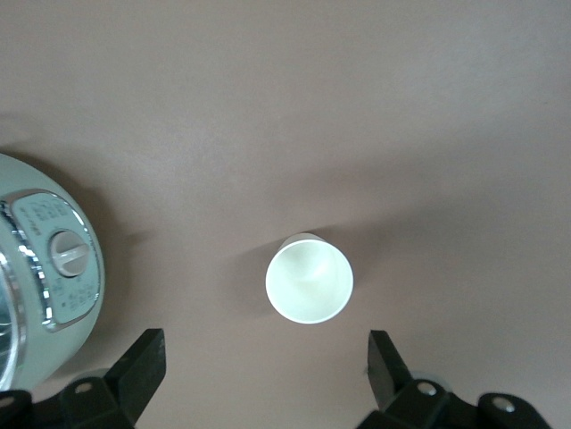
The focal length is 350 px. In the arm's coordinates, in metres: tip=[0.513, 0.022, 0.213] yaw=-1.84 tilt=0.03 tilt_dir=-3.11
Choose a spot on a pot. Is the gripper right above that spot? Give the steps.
Pot: pixel (45, 268)
Going straight down, the gripper lands at: (275, 266)
Error right in the image: about -0.180 m
Error up in the image: about 0.015 m
Image right, in the arm's axes = (cos(yaw), sin(yaw)) = (cos(-1.84), sin(-1.84)) = (-0.266, -0.964)
Image up, in the arm's axes = (-sin(yaw), cos(yaw)) = (0.964, -0.266)
Move = error right * image right + error up * image up = -0.180 * (-0.266, -0.964) + 0.015 * (0.964, -0.266) = (0.062, 0.170) m
Goal = tip + move = (0.513, 0.022) + (0.062, 0.170) = (0.575, 0.192) m
Length of the move = sqrt(0.062^2 + 0.170^2) = 0.181 m
Lined up (within 0.02 m)? 0.181 >= 0.02, so no
